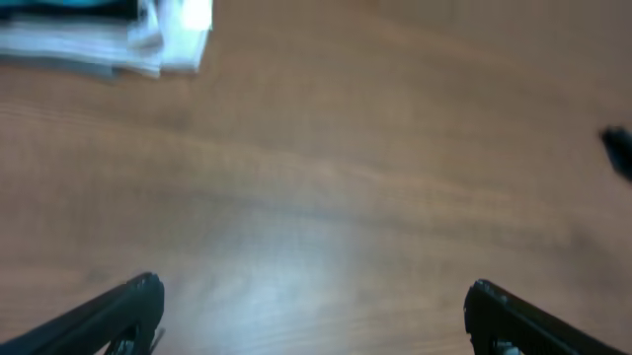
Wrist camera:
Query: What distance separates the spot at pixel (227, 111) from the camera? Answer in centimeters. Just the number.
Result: 39.7
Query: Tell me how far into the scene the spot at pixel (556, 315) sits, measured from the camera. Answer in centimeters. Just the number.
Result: 40.2
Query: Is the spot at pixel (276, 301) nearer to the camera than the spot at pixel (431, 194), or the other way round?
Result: spot at pixel (276, 301)
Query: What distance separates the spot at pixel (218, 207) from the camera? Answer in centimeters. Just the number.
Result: 33.5
